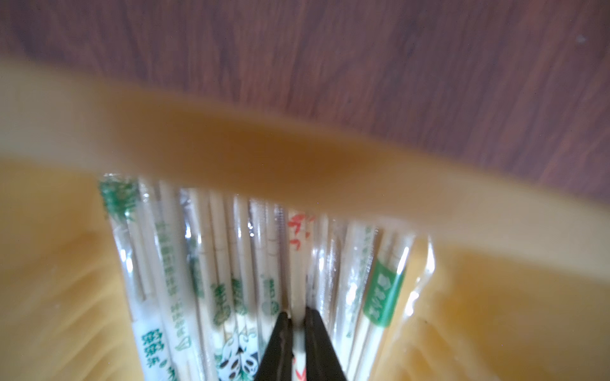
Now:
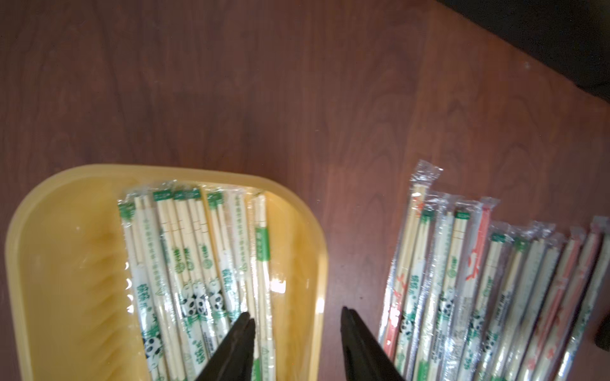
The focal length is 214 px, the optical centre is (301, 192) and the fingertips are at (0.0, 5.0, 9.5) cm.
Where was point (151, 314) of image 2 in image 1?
[165, 370]
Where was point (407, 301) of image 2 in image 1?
out of view
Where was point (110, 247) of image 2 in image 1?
[93, 257]
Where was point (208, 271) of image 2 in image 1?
[270, 320]
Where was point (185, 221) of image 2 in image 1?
[240, 232]
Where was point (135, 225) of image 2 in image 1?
[139, 231]
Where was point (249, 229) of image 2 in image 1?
[370, 265]
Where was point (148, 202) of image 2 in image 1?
[168, 187]
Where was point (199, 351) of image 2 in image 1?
out of view
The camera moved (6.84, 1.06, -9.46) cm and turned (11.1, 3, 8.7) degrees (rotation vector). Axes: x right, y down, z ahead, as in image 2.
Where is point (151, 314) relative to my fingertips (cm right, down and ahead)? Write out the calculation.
In image 1: (165, 370)
Lens distortion: small
Corrected for the turn = (165, 370) rotated by (-11.1, -3, -8.7) degrees = (154, 492)
Shift in y = 492 - 314 = 178 px
Pixels from centre = 492 - 192 = 300 px
Depth = (focal length * move down - pixels from centre * move ahead) / shift = (214 * 1.06 - 300 * (-9.46)) / 178 = (226.84 - (-2838)) / 178 = 3064.84 / 178 = 17.2 cm
Right of the camera: about -12.2 cm
Down from the camera: about 9.2 cm
Offset = (right, down, depth) - fingertips = (-12.2, 9.2, 17.2) - (0.0, 5.0, 9.5) = (-12.2, 4.2, 7.7) cm
Between the fingers? no
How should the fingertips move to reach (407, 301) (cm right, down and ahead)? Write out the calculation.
In image 1: out of view, so can't triangulate
Estimated depth: about 21.0 cm
Right of the camera: about 10.4 cm
Down from the camera: about 10.1 cm
Offset = (right, down, depth) - fingertips = (10.4, 10.1, 21.0) - (0.0, 5.0, 9.5) = (10.4, 5.1, 11.5) cm
Between the fingers? no
